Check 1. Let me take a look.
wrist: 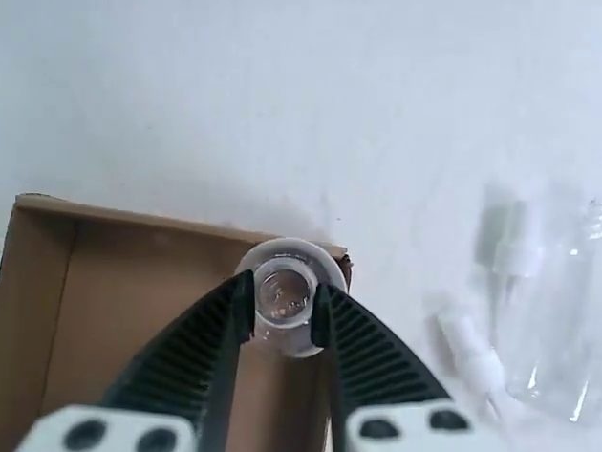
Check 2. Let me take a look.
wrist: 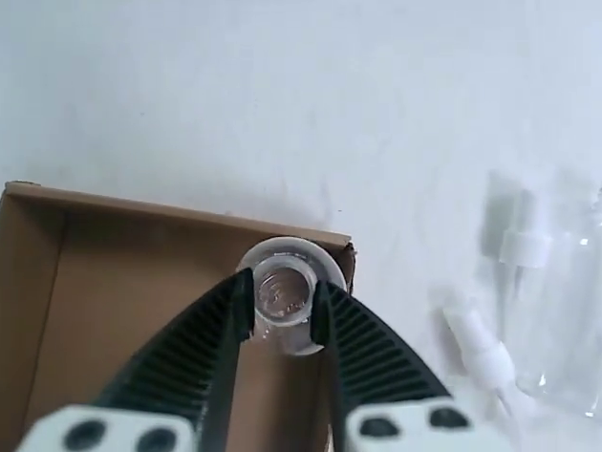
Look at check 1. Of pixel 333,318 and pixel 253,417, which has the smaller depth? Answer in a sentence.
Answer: Looking at pixel 333,318 and pixel 253,417, the camera sits closer to pixel 333,318.
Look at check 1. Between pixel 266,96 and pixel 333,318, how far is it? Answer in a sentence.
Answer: The vector from pixel 333,318 to pixel 266,96 has a length of 6.4 inches.
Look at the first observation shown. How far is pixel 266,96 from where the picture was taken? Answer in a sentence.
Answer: Pixel 266,96 lies at roughly 9.6 inches from the camera.
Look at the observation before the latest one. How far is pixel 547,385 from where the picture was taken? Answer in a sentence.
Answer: The camera sees pixel 547,385 at a depth of 9.1 inches.
